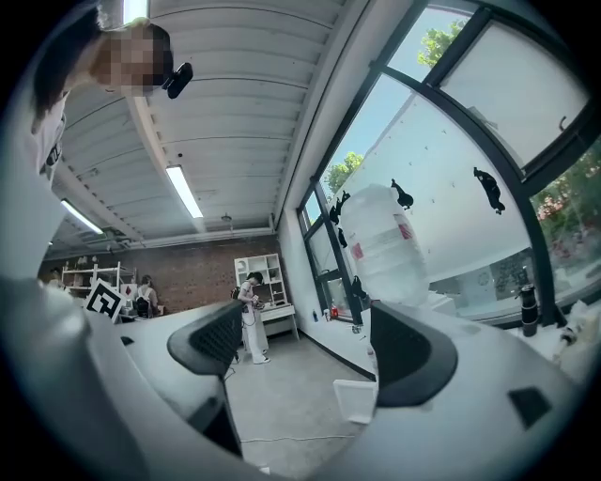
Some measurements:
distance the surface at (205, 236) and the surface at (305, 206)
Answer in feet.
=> ~8.4ft.
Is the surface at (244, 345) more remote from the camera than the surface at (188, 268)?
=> No.
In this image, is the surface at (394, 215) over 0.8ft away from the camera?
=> Yes.
